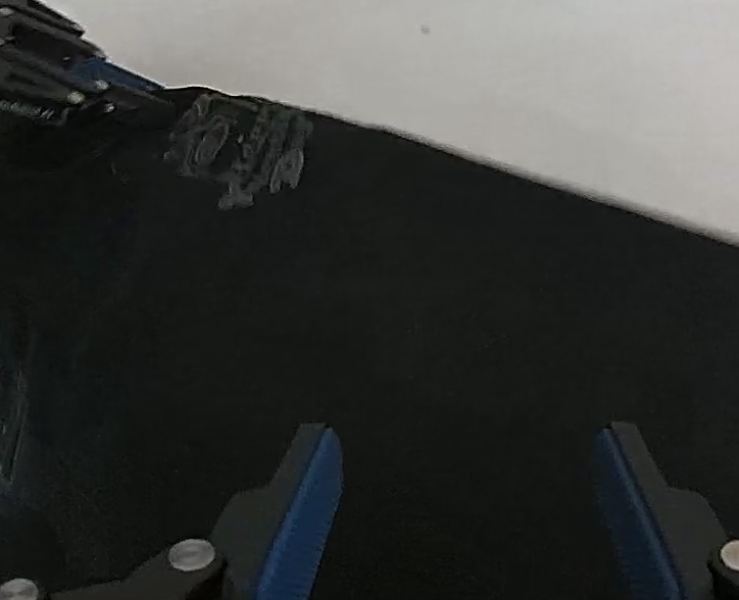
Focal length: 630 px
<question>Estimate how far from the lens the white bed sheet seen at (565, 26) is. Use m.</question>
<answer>Approximately 0.324 metres.</answer>
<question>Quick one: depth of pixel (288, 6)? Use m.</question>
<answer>Approximately 0.379 metres.</answer>
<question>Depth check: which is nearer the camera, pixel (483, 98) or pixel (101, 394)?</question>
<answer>Pixel (101, 394).</answer>
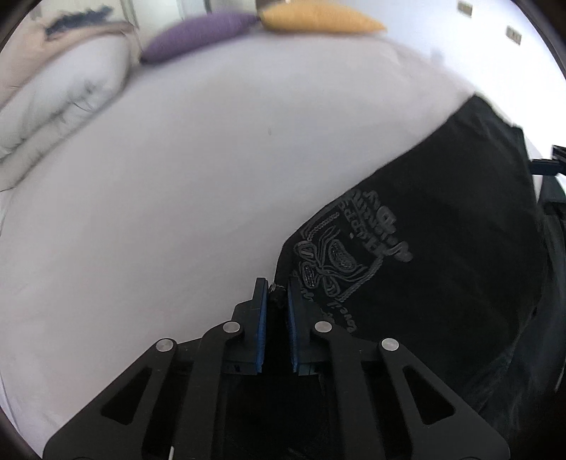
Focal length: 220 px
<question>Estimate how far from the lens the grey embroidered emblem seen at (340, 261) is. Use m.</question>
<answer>Approximately 0.131 metres.</answer>
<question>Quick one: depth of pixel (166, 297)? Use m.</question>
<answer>Approximately 0.131 metres.</answer>
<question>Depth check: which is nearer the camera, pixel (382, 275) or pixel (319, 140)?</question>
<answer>Pixel (382, 275).</answer>
